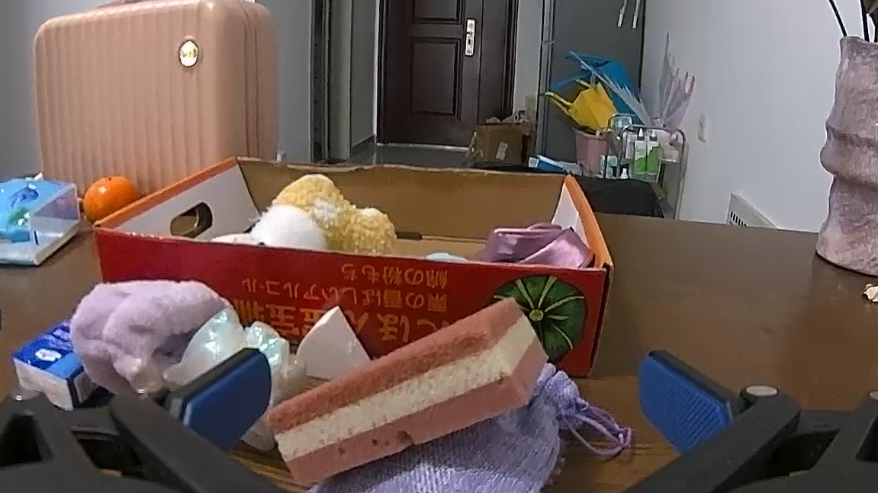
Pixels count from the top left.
<question>the rust-coloured sponge at (474, 370) how wide</question>
<answer>about 1.3 inches</answer>
<question>Which is further into the scene, the rust-coloured sponge at (474, 370) or the cardboard box at (398, 298)?</question>
<answer>the cardboard box</answer>
<question>Can you measure the cardboard box at (398, 298) to the pink suitcase at (152, 84)?</question>
<answer>about 16.2 inches</answer>
